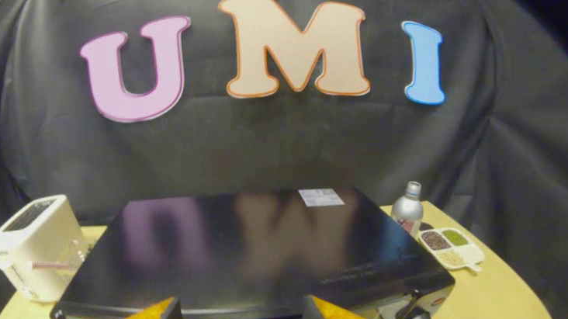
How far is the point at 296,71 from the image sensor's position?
0.566m

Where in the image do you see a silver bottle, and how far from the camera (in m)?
(407,209), 0.420 m

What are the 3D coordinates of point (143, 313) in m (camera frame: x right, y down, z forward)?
(-0.073, 0.090, 0.094)

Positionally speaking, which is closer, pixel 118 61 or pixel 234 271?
pixel 234 271

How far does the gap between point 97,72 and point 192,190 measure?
0.446 m

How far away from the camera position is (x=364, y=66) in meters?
0.588

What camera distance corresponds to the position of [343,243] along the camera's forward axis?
0.217 meters

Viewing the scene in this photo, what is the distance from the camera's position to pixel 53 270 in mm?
247

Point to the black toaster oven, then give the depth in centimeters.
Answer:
(251,252), 19.9 centimeters

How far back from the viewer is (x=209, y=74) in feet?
1.768

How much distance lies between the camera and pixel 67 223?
353 millimetres

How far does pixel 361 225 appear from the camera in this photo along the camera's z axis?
0.816 ft

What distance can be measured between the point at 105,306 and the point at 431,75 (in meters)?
0.867

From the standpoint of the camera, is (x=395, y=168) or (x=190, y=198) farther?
(x=395, y=168)

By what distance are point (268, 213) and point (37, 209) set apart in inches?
18.89

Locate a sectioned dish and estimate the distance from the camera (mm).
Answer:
(452, 246), 472 mm

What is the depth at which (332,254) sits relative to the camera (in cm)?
20.0

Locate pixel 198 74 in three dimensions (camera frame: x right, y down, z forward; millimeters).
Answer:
(-184, -231, 534)

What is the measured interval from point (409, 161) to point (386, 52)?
0.363 m

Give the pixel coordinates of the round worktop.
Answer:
[510, 299]

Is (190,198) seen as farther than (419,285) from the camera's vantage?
Yes
